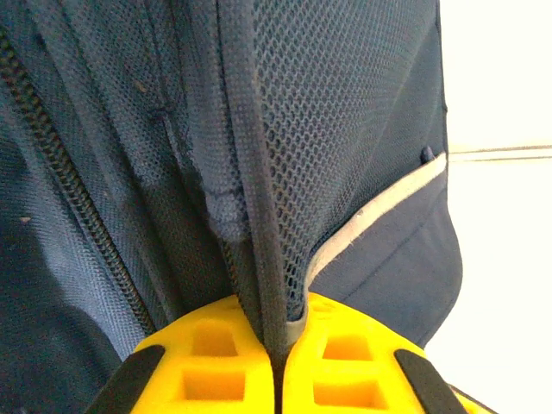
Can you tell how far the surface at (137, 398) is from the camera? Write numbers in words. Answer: Five centimetres.
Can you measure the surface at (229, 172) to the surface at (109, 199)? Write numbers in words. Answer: Four centimetres.
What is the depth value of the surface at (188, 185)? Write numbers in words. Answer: Eight centimetres.
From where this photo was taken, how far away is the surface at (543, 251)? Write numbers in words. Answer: Fifty-eight centimetres.
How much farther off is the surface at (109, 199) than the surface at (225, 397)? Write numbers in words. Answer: Two centimetres.
